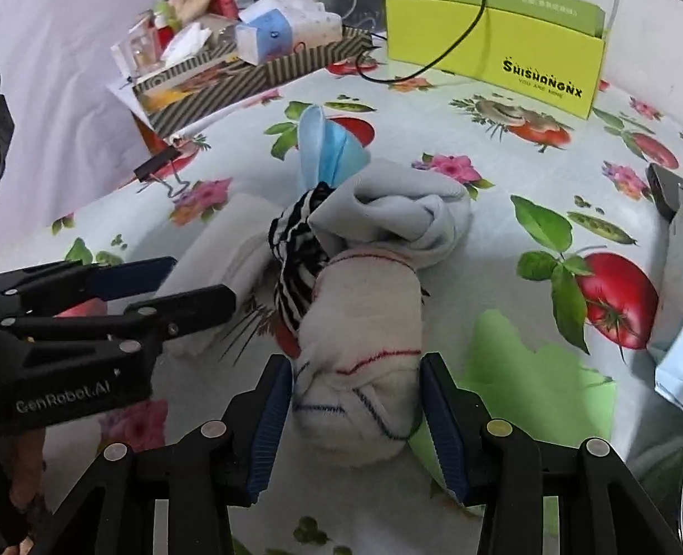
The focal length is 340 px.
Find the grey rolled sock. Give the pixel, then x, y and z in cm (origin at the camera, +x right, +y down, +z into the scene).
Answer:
(397, 213), at (2.2, -2.5, 13.0)

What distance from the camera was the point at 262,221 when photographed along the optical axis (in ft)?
0.628

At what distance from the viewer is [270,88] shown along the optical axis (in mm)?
379

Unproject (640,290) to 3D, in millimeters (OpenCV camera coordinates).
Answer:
(180, 8, 149)

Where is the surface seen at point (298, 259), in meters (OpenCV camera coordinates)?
(-0.020, -0.008, 0.157)

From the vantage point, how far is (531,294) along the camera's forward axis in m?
0.161

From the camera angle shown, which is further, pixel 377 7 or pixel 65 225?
pixel 377 7

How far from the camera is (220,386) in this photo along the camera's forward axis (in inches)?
6.00

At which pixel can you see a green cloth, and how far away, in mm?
[531,375], 118 mm

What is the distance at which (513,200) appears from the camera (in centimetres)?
20.3

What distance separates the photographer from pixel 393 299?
0.123 metres

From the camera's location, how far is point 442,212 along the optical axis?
133mm

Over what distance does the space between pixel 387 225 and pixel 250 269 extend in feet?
0.267

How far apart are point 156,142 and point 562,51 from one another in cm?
99.1

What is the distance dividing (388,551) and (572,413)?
9.5cm

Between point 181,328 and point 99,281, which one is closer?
point 181,328

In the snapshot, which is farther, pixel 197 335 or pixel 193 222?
pixel 193 222

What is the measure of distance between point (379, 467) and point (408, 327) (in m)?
0.060

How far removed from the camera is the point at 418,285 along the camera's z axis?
13.4cm
